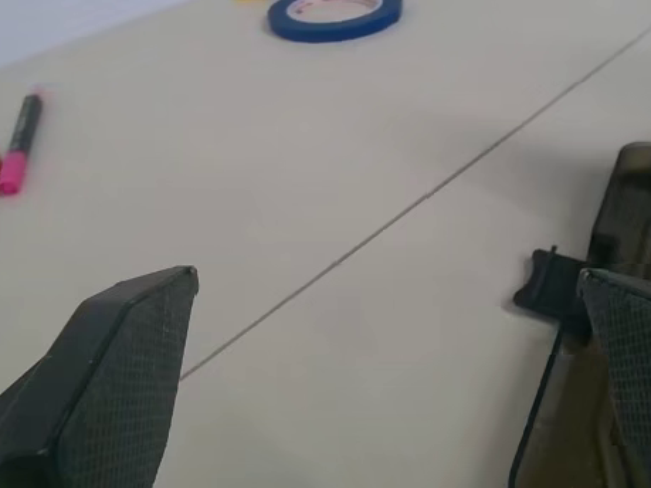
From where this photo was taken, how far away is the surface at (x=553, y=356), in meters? 0.195 m
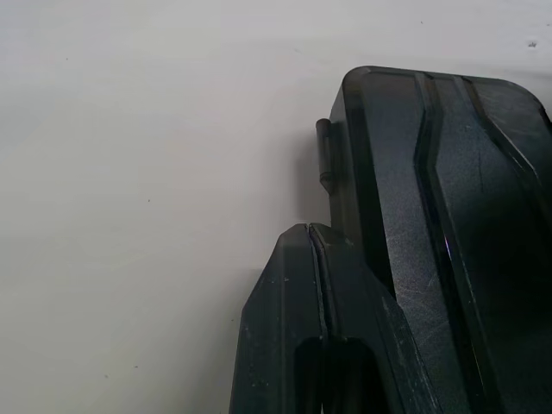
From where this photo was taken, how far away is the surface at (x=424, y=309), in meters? 0.077 m
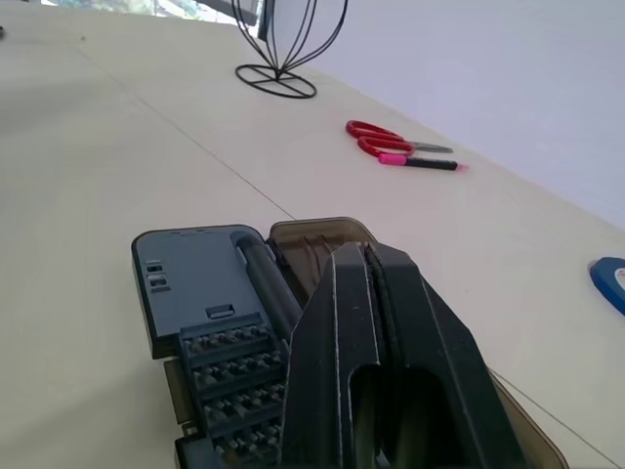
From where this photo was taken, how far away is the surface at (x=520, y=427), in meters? 0.207 m
